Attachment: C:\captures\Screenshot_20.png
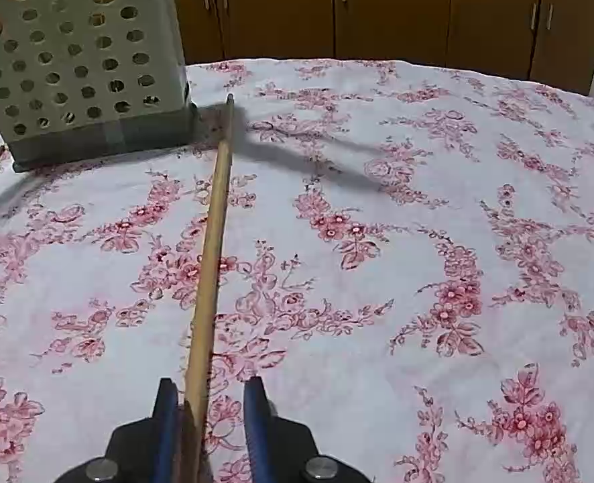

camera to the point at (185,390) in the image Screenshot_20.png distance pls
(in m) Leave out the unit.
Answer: 0.128
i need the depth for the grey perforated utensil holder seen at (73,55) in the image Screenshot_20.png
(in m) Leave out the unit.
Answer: 0.191
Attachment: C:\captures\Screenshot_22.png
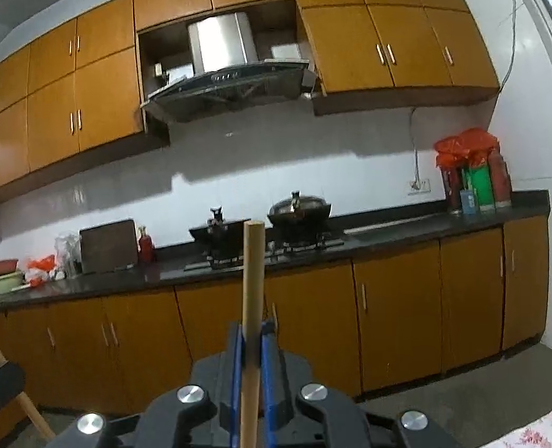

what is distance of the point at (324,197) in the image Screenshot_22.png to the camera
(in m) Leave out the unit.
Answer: 1.871
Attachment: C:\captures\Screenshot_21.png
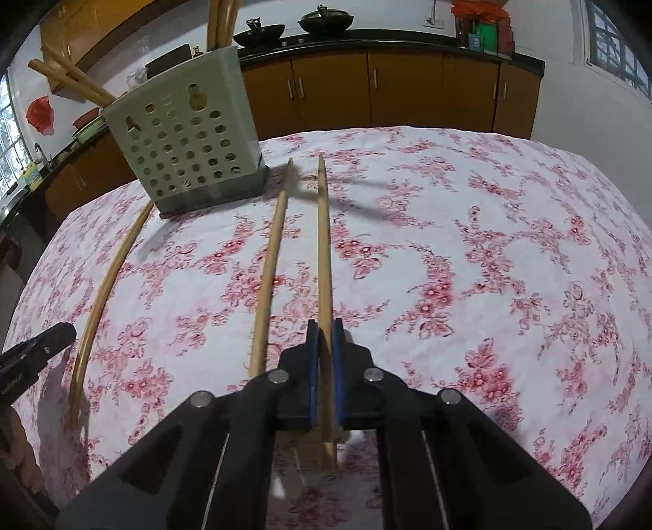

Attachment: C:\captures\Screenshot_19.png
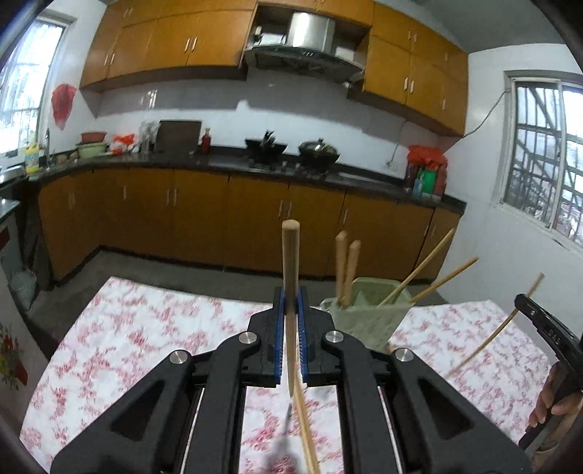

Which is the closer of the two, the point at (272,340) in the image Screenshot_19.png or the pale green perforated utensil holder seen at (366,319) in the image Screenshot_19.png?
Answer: point at (272,340) in the image Screenshot_19.png
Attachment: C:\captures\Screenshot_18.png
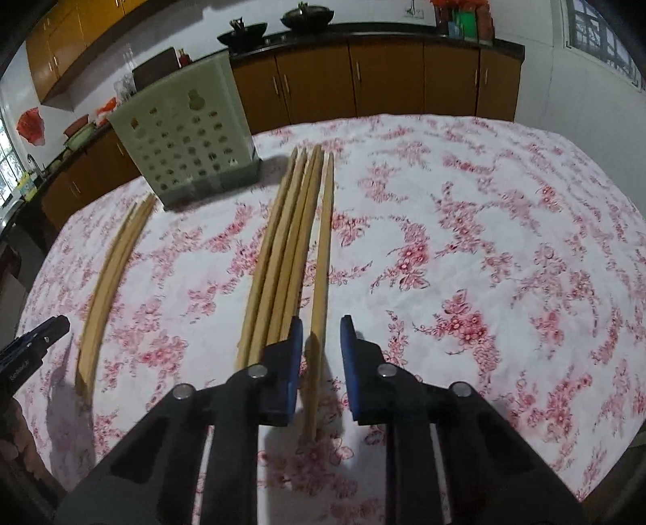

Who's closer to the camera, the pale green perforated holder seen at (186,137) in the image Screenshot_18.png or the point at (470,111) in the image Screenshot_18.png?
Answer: pale green perforated holder seen at (186,137) in the image Screenshot_18.png
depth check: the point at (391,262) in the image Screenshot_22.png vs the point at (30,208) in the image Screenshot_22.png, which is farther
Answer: point at (30,208) in the image Screenshot_22.png
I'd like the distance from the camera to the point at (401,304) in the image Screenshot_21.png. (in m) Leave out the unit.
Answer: 0.138
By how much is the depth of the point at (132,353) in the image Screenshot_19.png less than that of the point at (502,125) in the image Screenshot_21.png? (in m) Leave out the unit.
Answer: 0.844
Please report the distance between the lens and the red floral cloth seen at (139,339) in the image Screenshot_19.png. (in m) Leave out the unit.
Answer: 0.288
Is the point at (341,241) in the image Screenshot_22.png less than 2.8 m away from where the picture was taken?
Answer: Yes
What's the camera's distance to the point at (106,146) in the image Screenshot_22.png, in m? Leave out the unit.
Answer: 1.547
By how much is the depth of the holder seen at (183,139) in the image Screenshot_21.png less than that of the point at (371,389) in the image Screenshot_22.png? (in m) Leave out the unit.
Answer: 1.168
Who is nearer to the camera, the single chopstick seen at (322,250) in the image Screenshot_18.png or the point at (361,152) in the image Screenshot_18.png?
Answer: single chopstick seen at (322,250) in the image Screenshot_18.png
